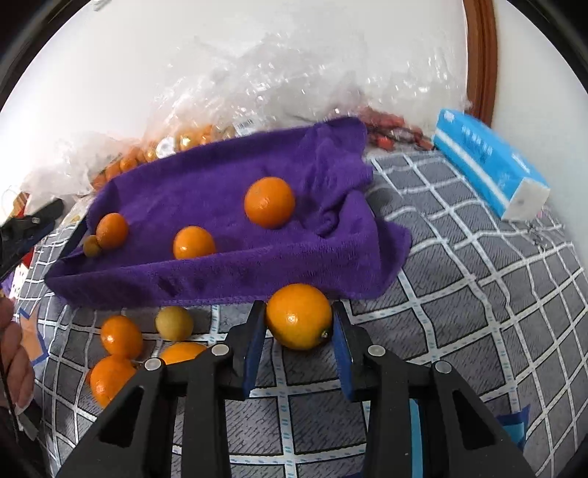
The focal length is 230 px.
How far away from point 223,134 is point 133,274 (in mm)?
264

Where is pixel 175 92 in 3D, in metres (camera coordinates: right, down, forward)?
(-0.216, -0.278, 0.284)

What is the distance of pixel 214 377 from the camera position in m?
0.063

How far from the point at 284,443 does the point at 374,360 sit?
66 mm

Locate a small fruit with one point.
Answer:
(92, 245)

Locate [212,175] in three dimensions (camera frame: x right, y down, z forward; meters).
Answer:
(-0.106, -0.093, 0.257)

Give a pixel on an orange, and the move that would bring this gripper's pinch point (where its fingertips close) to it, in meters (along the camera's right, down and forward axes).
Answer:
[298,321], offset (-0.001, -0.005, -0.030)

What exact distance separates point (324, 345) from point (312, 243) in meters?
0.056

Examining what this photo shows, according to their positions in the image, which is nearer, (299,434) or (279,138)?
(299,434)

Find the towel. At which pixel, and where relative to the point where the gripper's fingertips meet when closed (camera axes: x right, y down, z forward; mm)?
(221, 206), offset (-76, -79, 80)

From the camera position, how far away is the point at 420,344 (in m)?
0.105

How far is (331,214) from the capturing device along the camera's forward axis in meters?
0.167

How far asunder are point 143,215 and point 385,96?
1.326 ft

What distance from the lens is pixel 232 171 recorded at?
0.842 ft

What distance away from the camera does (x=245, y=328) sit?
0.305ft

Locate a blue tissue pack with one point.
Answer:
(489, 173)

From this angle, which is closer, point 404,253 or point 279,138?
point 404,253

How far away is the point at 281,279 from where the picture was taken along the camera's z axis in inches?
5.08

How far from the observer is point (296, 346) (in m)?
0.102

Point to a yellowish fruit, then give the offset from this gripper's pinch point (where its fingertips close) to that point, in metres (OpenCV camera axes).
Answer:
[174, 324], offset (-0.076, 0.008, -0.012)

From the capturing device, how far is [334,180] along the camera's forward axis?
0.560 ft

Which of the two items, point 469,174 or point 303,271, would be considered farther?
point 469,174
